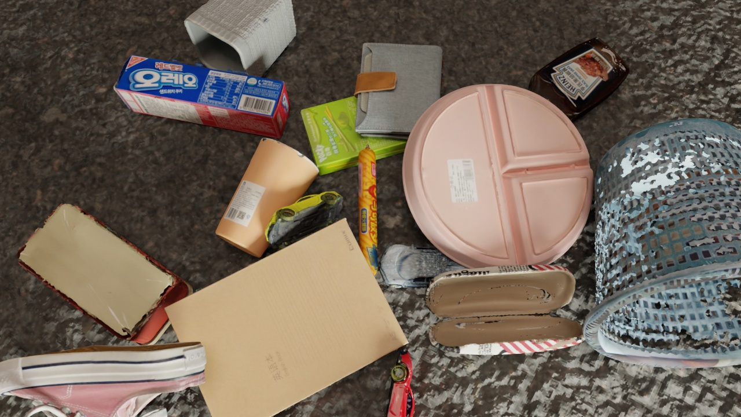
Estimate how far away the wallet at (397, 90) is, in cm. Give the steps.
Endpoints: (397, 43), (397, 138)
Physical size: about 11.6 cm
Size in pixels = 138 - 43 = 95 px
Focal length: about 530 px
Distance from the camera = focal length * physical size / size in pixels = 530 * 11.6 / 95 = 64.7 cm
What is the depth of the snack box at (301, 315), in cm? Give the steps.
Endpoints: (285, 252), (285, 377)
Physical size: about 13.7 cm
Size in pixels = 377 - 252 = 125 px
Distance from the camera = focal length * physical size / size in pixels = 530 * 13.7 / 125 = 58.1 cm
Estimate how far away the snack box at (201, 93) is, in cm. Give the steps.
Endpoints: (118, 79), (288, 110)
Physical size: about 22.0 cm
Size in pixels = sqrt((288 - 118)^2 + (110 - 79)^2) = 173 px
Distance from the camera = focal length * physical size / size in pixels = 530 * 22.0 / 173 = 67.4 cm
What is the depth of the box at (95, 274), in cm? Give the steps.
Endpoints: (35, 230), (169, 324)
Physical size: about 18.0 cm
Size in pixels = sqrt((169 - 35)^2 + (324 - 230)^2) = 164 px
Distance from the camera = focal length * physical size / size in pixels = 530 * 18.0 / 164 = 58.2 cm
